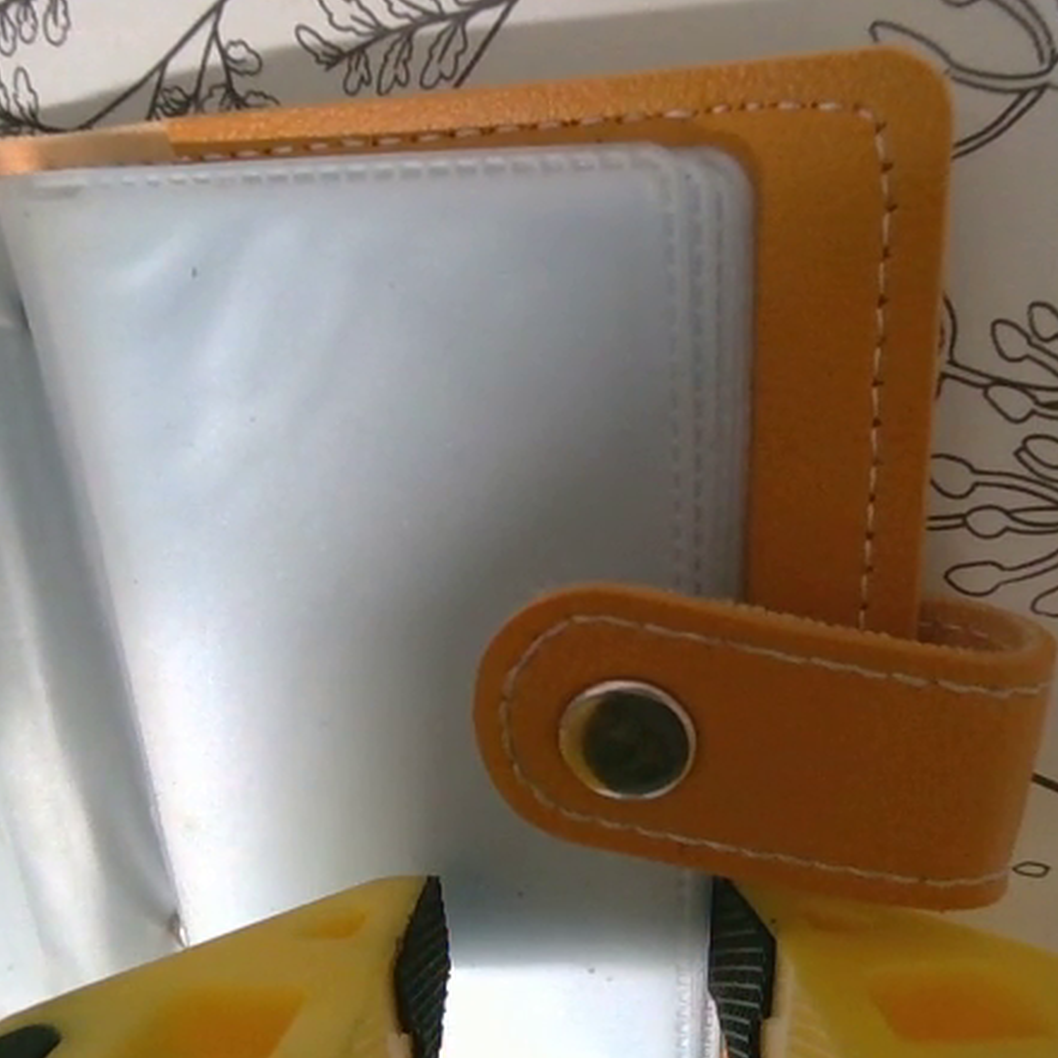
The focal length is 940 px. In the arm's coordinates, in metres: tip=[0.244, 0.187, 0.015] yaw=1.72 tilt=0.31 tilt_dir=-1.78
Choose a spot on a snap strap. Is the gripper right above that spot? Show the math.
Snap strap: pixel (759, 747)
Where the gripper would land: (585, 915)
Gap right in the picture ≈ 0.017 m
Gap up in the picture ≈ 0.029 m
Picture right, in the arm's axes = (cos(yaw), sin(yaw)) = (cos(1.72), sin(1.72)) = (-0.149, 0.989)
Picture up, in the arm's axes = (-sin(yaw), cos(yaw)) = (-0.989, -0.149)
Move = gap right * picture right + gap up * picture up = 0.017 * (-0.149, 0.989) + 0.029 * (-0.989, -0.149) = (-0.031, 0.012) m
Goal = tip + move = (0.244, 0.187) + (-0.031, 0.012) = (0.213, 0.199) m
Length of the move = sqrt((-0.031)^2 + 0.012^2) = 0.033 m
Lined up (within 0.02 m)? 0.033 >= 0.02, so no
